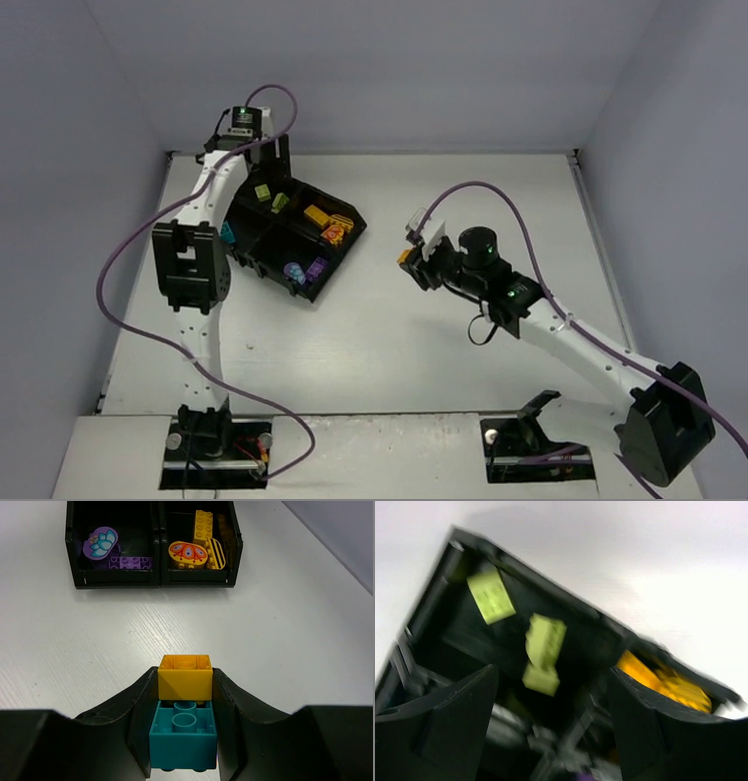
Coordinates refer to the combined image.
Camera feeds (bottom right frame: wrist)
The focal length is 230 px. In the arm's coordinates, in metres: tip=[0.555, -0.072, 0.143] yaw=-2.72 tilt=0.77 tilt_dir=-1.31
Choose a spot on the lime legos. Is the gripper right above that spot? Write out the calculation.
Lime legos: at (544, 638)
Where the gripper would land: (541, 651)
Error right in the image ≈ 0.002 m
Error up in the image ≈ 0.013 m
Image right, in the arm's axes = (cos(yaw), sin(yaw)) = (cos(-2.72), sin(-2.72)) = (-0.912, -0.409)
Image up, in the arm's axes = (-sin(yaw), cos(yaw)) = (0.409, -0.912)
Move = error right × image right + error up × image up = 0.002 × (-0.912, -0.409) + 0.013 × (0.409, -0.912) = (0.003, -0.013) m
Target = tip + move = (0.555, -0.072) + (0.003, -0.013) = (0.558, -0.085) m
Distance to move = √(0.003² + (-0.013)²) = 0.013 m
Lined up (within 0.02 m)? 0.013 < 0.02, so yes
